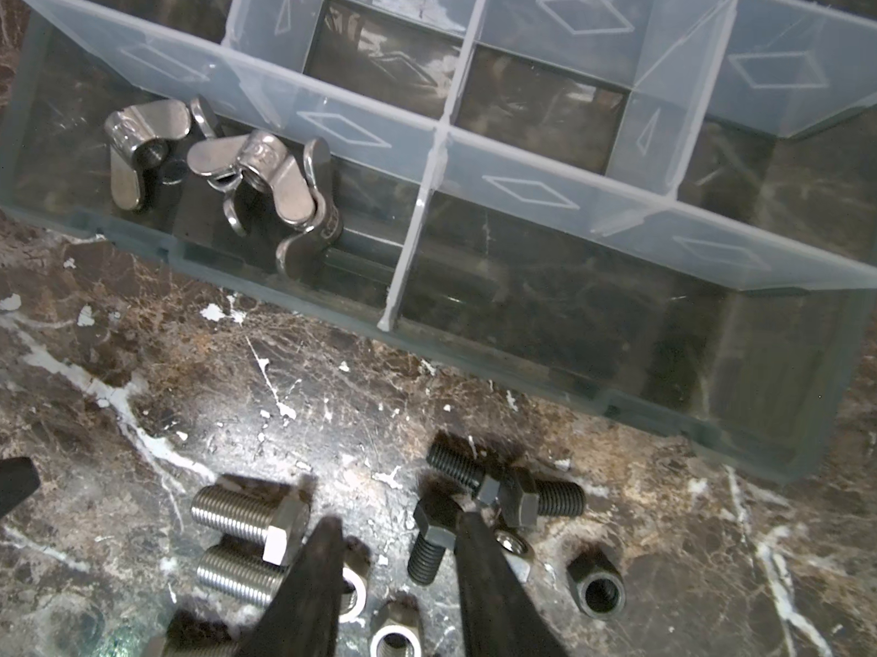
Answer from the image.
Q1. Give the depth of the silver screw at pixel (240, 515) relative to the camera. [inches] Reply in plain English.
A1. Measured from the camera, the silver screw at pixel (240, 515) is 6.5 inches away.

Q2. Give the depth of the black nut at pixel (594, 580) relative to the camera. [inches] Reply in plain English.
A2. Measured from the camera, the black nut at pixel (594, 580) is 6.6 inches away.

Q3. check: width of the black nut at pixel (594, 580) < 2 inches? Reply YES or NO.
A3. YES

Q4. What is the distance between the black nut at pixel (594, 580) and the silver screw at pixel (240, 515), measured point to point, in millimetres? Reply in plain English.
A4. The black nut at pixel (594, 580) and the silver screw at pixel (240, 515) are 161 millimetres apart.

